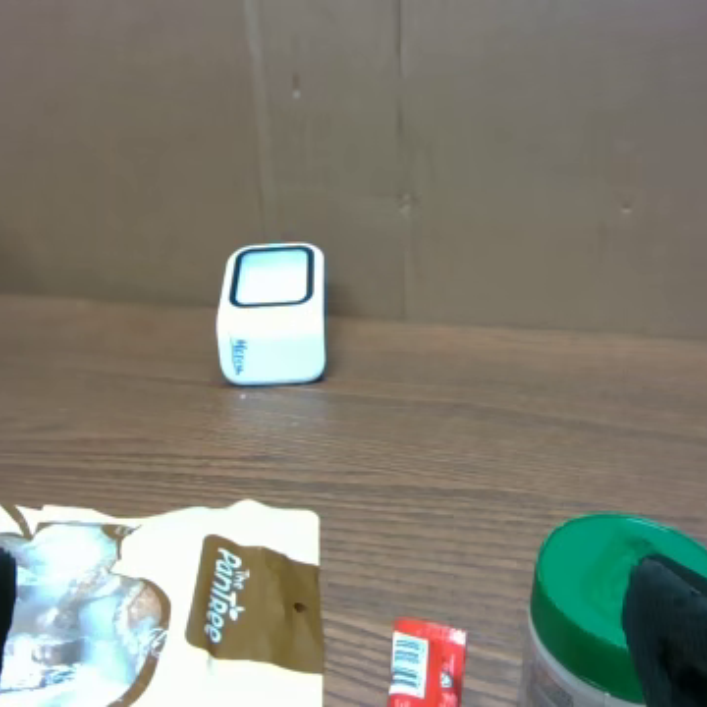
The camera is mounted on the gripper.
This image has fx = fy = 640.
Which way, and how far, should the hand shift sideways to be centered on the green-lidded jar in m? Digits only. Count right as positive.
Answer: 0.08
What's the straight-line gap from fingertip to the white barcode sticker at (409,647) in m? Digits only.
Answer: 0.22
How much further along its pointing direction must the tool tip go to reach the level of the green-lidded jar in m? Digits only.
Answer: 0.08
